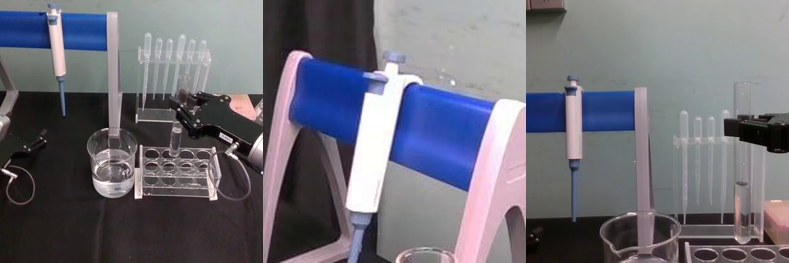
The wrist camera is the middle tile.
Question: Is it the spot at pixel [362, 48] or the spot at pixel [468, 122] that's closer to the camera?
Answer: the spot at pixel [468, 122]

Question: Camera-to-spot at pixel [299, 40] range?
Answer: roughly 35.6 in

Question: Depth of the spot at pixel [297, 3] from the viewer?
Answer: roughly 34.9 in

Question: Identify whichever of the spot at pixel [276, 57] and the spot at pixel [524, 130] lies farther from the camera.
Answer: the spot at pixel [276, 57]

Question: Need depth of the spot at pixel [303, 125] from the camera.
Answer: roughly 21.4 in

